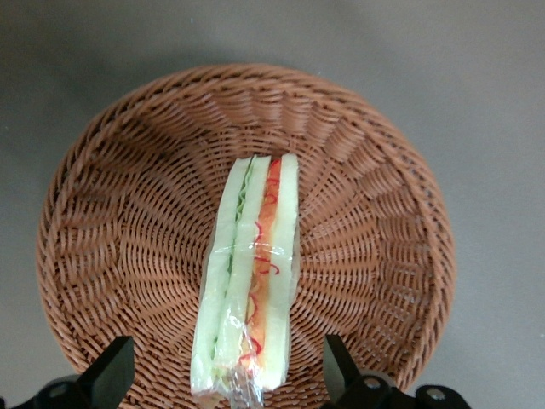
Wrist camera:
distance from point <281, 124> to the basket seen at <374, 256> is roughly 13.1 cm
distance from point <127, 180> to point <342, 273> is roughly 18.8 cm
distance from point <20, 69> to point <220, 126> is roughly 16.9 cm
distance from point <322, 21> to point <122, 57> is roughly 15.9 cm
